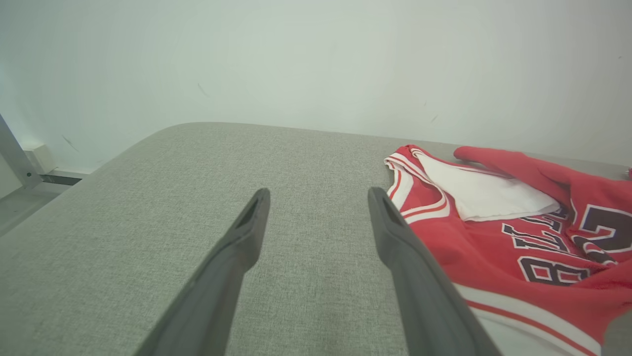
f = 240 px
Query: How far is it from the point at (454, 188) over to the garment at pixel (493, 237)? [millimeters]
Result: Just about 72 millimeters.
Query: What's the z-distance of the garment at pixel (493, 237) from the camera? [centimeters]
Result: It's 22.5 centimeters away.
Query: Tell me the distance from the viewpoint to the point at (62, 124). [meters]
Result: It's 0.676 meters away.
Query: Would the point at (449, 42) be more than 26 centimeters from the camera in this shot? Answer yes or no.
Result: yes
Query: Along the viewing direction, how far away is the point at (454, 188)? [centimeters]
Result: It's roughly 28.0 centimeters from the lens.
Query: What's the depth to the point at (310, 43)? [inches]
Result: About 20.7 inches.
